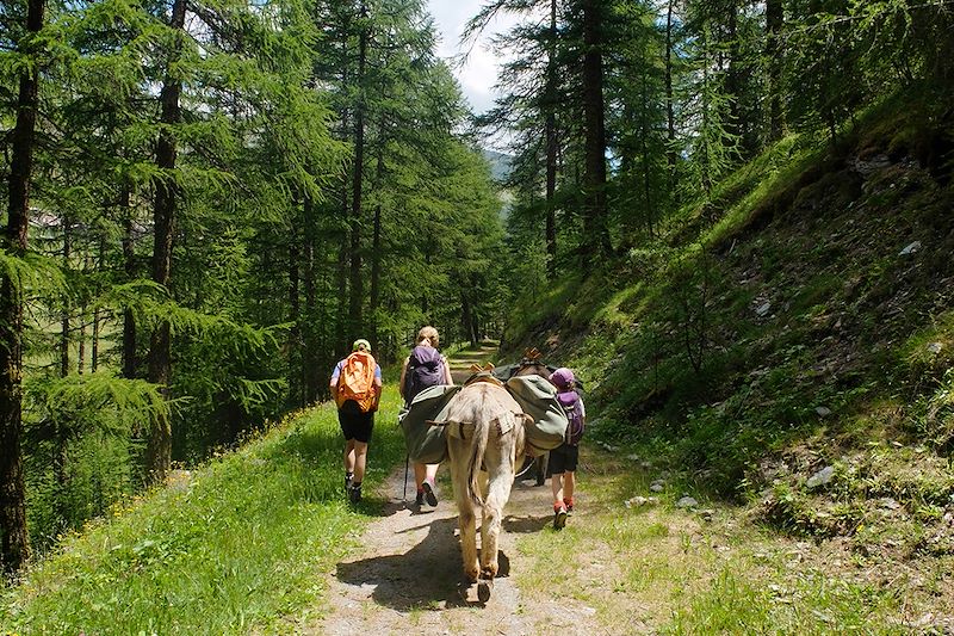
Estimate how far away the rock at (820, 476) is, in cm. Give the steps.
Endpoints: (806, 486), (835, 469)
True span: about 29.4 cm
Span in pixels = sqrt((835 - 806)^2 + (486 - 469)^2) = 34 px
Focal length: about 540 px
Distance from the camera = focal length * true span / span in pixels = 540 * 29.4 / 34 = 466.9 cm
